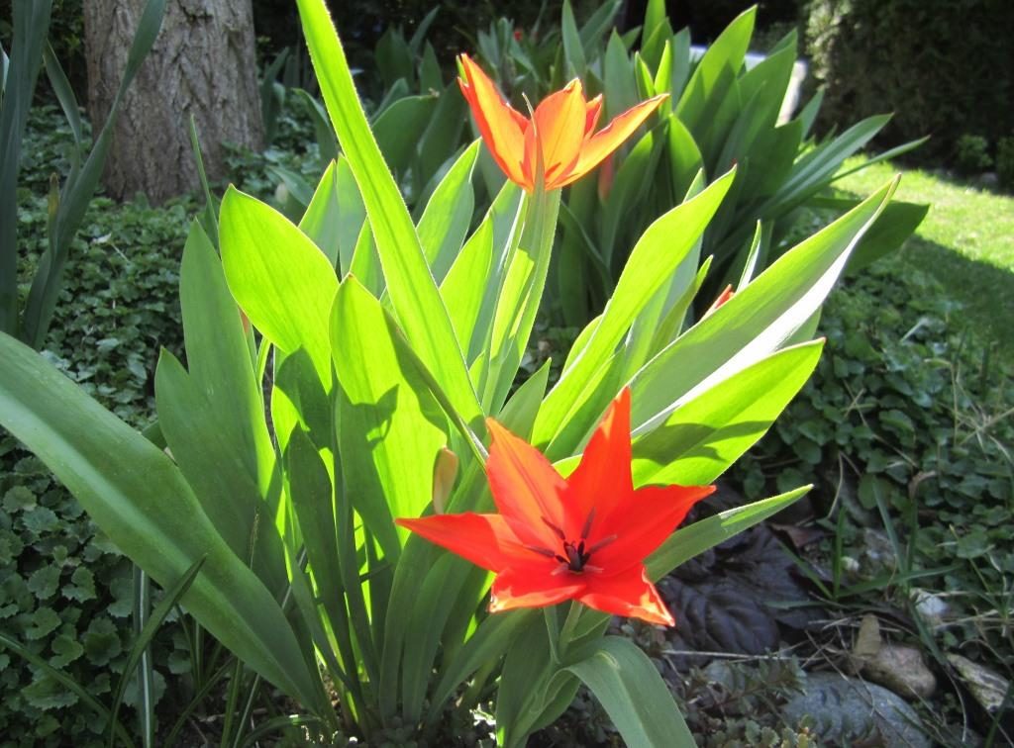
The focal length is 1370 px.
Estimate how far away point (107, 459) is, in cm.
57.9
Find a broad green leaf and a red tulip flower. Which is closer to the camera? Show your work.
Broad green leaf: at (219, 414), depth ≈ 64.7 cm
Red tulip flower: at (567, 526), depth ≈ 50.9 cm
Compare the depths: 50.9 < 64.7
Closer to the camera: red tulip flower
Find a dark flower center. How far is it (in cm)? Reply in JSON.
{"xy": [573, 548], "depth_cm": 50.8}
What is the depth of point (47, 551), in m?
0.797
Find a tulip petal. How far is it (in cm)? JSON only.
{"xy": [603, 470], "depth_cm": 50.2}
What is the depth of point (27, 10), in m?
0.700
